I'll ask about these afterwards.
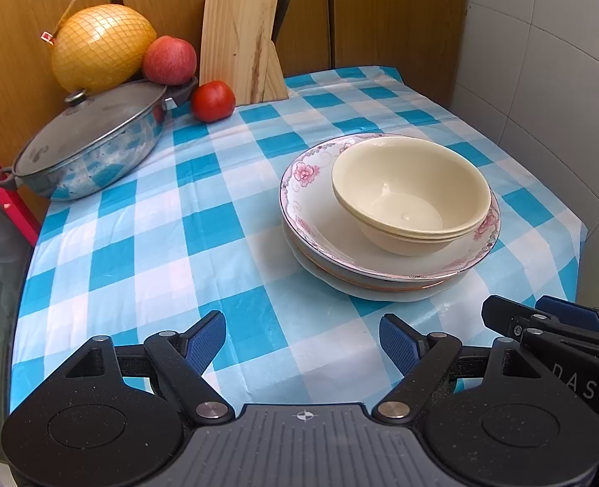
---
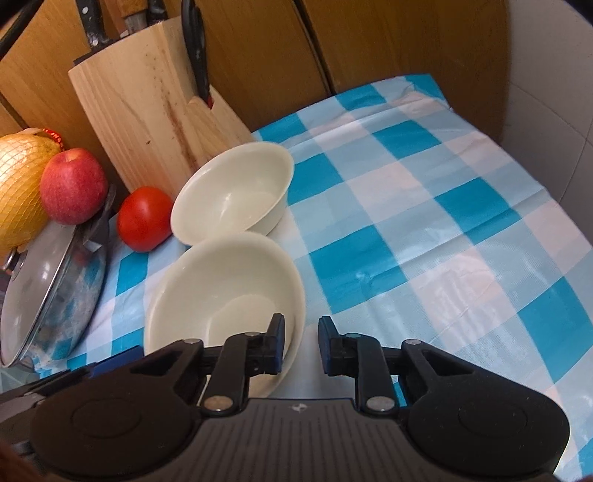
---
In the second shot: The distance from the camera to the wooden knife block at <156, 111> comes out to 20.5 centimetres.
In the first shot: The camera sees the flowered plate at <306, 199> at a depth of 26.3 centimetres.
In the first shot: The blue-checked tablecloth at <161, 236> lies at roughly 28.8 centimetres from the camera.
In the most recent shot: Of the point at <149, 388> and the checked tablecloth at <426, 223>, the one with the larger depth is the checked tablecloth at <426, 223>.
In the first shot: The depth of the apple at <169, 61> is 34.7 centimetres.
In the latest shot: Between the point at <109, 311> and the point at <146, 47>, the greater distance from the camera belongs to the point at <109, 311>.
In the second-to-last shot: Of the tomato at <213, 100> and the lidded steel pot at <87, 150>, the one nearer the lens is the lidded steel pot.
